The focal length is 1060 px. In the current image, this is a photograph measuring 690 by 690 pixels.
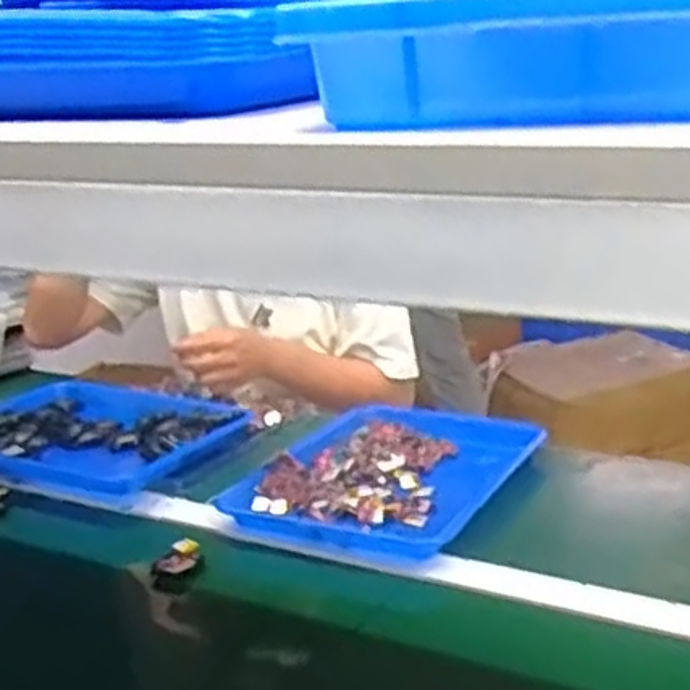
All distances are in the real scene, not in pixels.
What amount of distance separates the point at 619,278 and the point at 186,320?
1081 millimetres

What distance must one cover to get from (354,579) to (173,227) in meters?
0.55

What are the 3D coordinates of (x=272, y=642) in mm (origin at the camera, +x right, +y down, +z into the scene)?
(-93, 380, 1322)

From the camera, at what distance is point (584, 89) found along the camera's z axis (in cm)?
37.2

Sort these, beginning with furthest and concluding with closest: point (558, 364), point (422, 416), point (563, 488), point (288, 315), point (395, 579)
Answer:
point (558, 364), point (288, 315), point (422, 416), point (563, 488), point (395, 579)

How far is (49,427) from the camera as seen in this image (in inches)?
47.79

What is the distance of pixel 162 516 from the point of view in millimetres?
1055

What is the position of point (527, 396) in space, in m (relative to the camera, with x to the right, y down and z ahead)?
(0.453, 0.131, 2.615)

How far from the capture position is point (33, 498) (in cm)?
110.1

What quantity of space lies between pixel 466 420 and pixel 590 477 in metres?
0.18

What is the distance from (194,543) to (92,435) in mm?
304

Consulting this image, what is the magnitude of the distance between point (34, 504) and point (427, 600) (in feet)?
1.51

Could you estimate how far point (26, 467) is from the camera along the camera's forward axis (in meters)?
1.15

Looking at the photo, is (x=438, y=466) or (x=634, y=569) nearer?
(x=634, y=569)

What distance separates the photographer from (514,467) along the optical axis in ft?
3.40

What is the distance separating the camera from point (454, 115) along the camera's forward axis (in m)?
0.39

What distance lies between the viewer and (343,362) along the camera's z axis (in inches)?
53.94

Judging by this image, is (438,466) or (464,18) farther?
(438,466)

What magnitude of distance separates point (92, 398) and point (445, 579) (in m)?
0.62

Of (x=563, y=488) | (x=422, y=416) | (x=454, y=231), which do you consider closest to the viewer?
(x=454, y=231)

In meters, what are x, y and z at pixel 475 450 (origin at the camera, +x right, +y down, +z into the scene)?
(0.137, 0.111, 1.099)

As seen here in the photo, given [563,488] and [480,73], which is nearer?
[480,73]

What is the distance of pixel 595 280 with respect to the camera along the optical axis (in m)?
0.34
